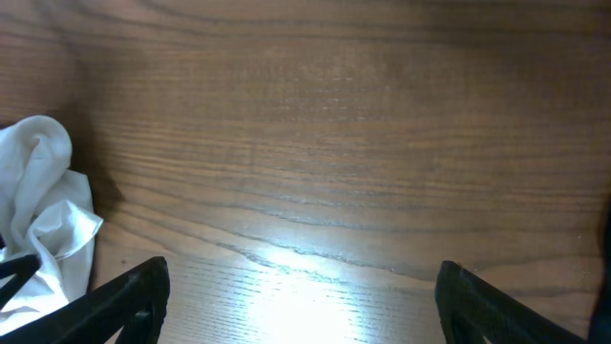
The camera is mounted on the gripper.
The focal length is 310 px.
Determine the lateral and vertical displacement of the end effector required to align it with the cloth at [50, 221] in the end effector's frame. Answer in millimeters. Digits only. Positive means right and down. -223, 81
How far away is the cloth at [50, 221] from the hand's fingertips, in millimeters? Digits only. 282
